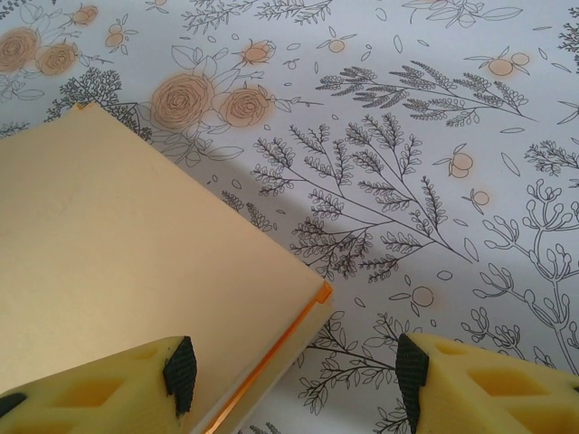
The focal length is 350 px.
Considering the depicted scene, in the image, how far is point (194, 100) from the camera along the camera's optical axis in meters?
0.211

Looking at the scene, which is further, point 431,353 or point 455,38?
point 455,38

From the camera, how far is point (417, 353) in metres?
0.081

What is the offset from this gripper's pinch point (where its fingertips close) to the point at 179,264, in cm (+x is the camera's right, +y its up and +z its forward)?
(-3.7, 2.0, 1.9)

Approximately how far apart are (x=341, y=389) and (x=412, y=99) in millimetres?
148

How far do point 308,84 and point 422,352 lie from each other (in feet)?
0.536

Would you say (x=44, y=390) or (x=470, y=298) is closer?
(x=44, y=390)

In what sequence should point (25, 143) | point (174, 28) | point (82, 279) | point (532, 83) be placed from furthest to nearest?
point (174, 28) → point (532, 83) → point (25, 143) → point (82, 279)

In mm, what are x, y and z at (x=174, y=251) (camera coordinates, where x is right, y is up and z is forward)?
(-38, -11, 115)

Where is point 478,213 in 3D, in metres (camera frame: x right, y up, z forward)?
(0.087, 0.001, 0.164)

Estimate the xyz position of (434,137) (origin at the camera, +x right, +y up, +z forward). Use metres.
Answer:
(0.073, 0.040, 0.179)

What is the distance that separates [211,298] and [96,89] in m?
0.190

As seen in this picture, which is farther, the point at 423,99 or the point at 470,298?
the point at 423,99

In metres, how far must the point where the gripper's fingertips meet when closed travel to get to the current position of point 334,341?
0.068

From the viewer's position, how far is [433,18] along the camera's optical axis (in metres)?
0.202

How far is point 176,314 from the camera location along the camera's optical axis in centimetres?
10.5

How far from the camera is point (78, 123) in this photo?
0.145 metres

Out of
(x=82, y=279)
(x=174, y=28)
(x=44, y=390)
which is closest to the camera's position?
(x=44, y=390)

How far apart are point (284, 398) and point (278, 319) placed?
0.223ft

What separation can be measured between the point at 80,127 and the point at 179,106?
7.7 cm

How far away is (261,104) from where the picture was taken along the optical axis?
20.2cm

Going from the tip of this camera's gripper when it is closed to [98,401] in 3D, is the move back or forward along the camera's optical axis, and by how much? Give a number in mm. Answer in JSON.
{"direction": "back", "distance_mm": 23}

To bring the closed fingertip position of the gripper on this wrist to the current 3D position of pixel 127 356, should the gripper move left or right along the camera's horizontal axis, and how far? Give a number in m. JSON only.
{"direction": "left", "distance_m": 0.037}

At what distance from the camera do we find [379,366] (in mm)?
150

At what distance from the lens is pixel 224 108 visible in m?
0.205

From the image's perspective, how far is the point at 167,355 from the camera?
3.05 inches

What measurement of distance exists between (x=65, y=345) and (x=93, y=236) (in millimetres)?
35
